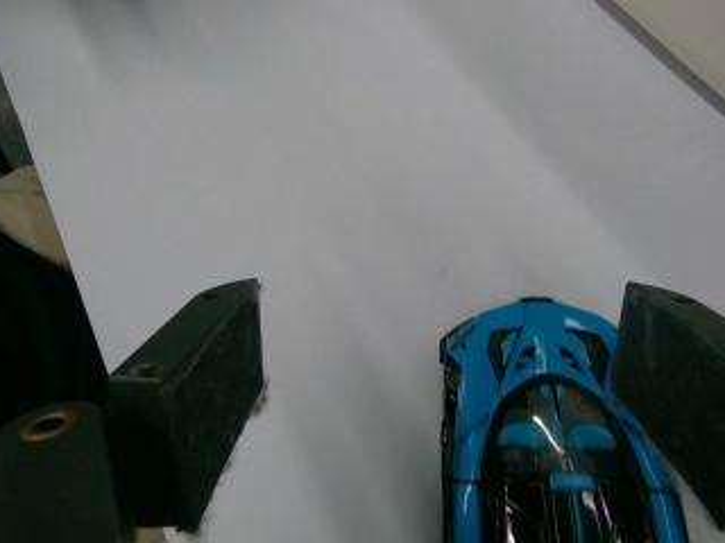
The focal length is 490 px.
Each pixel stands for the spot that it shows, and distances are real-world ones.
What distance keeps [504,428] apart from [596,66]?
184 mm

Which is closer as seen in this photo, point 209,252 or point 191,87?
point 209,252

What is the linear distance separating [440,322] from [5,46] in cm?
29.4

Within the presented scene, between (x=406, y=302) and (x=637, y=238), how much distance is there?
0.310 ft

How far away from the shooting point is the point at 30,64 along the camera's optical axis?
27.9cm

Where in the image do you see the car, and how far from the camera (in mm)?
(551,451), 132 mm

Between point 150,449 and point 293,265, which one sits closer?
point 150,449

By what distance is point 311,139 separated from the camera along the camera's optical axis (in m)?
0.231

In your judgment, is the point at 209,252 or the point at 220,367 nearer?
the point at 220,367

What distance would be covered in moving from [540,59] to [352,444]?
0.198 m

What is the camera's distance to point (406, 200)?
20.9cm

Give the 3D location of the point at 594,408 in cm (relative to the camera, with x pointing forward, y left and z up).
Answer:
(13.9, -6.8, -4.0)

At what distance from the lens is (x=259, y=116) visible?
241 mm

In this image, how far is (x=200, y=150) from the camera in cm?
23.6

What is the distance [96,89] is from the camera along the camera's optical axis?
264 millimetres

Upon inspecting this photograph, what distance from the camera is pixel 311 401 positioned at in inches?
6.93

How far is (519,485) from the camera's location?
129mm

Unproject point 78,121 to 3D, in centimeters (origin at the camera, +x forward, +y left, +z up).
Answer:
(25.5, 14.3, 7.6)
